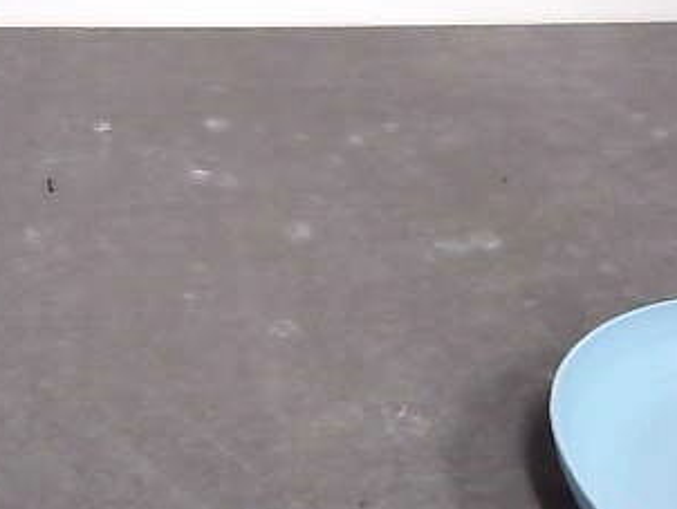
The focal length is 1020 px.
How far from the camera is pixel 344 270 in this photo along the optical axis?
0.453m

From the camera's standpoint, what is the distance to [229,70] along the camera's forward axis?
69.0 centimetres

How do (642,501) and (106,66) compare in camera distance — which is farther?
(106,66)

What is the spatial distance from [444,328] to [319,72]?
0.328 m

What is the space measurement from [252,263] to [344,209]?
0.246ft

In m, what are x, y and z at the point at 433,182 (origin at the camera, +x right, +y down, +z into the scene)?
(0.049, -0.037, 0.546)

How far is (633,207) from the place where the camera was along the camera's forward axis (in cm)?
53.7

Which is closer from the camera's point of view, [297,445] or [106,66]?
[297,445]

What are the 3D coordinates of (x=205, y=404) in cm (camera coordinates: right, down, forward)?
(-4.7, 5.3, 35.2)

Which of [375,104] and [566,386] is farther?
[375,104]

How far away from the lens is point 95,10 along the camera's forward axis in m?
0.759

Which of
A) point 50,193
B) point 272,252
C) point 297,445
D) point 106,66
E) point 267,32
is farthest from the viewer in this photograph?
point 267,32

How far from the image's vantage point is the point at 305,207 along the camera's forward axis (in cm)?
50.9

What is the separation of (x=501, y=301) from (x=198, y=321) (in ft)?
0.425

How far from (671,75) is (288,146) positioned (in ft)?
0.995

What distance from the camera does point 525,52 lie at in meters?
0.766

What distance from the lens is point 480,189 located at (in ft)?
1.786

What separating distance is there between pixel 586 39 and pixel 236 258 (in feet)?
1.475

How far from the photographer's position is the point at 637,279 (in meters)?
0.466

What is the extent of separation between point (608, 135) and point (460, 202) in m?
0.142

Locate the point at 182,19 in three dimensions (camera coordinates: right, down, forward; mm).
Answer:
(-117, -176, 776)

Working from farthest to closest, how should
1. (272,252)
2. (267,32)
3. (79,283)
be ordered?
(267,32)
(272,252)
(79,283)

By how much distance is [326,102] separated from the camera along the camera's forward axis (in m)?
0.646
